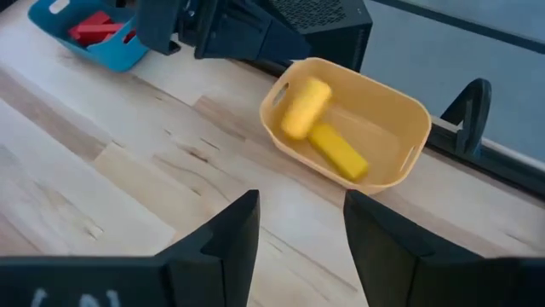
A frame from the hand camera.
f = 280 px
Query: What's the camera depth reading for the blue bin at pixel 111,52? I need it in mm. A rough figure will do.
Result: 368 mm
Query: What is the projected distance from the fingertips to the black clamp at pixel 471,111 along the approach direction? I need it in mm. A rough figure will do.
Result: 197 mm
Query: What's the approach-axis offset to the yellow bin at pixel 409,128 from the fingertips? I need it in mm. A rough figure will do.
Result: 181 mm
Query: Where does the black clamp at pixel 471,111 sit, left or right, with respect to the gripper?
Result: right
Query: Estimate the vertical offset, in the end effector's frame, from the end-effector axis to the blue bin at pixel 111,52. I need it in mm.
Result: up by 55 mm
